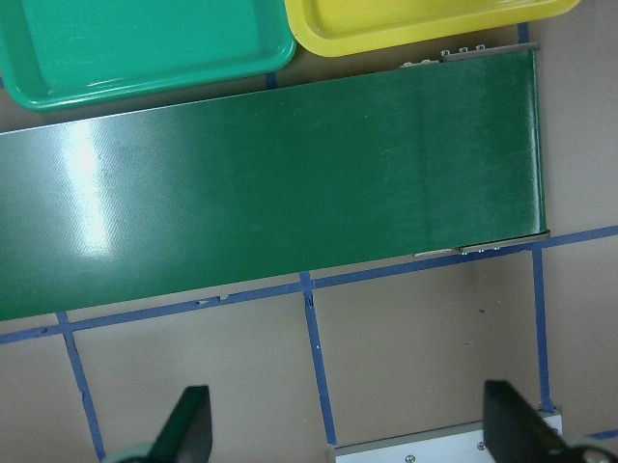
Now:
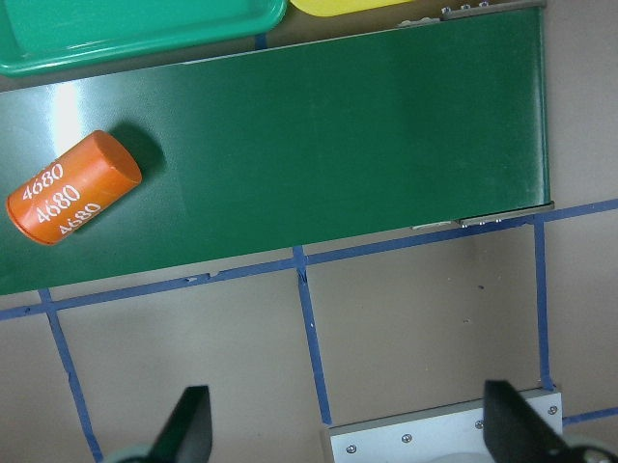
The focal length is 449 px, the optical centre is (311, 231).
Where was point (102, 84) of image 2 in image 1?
[123, 121]
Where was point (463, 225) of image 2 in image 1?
[463, 252]
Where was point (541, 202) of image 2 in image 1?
[537, 230]
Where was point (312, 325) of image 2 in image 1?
[318, 347]
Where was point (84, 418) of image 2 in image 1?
[96, 436]
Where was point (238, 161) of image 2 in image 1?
[249, 193]
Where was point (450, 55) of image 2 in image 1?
[448, 94]
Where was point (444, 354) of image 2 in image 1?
[446, 376]
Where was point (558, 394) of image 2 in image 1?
[558, 417]
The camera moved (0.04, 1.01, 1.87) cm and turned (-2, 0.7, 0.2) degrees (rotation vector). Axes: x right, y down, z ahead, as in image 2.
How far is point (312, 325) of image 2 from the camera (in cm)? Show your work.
Match in image 1: (318, 347)
Lens distortion: small
Without the rotation = (318, 347) rotated by (2, -0.7, -0.2) degrees = (313, 330)
Shift in y = 330 - 325 = 5 px, too small to triangulate
Estimated depth: about 44.7 cm
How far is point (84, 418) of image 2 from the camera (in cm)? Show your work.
Match in image 1: (96, 436)
Lens distortion: small
Without the rotation = (96, 436) rotated by (2, -0.7, -0.2) degrees = (93, 419)
Shift in x = 93 - 84 = 9 px, too small to triangulate
Estimated depth: about 45.9 cm
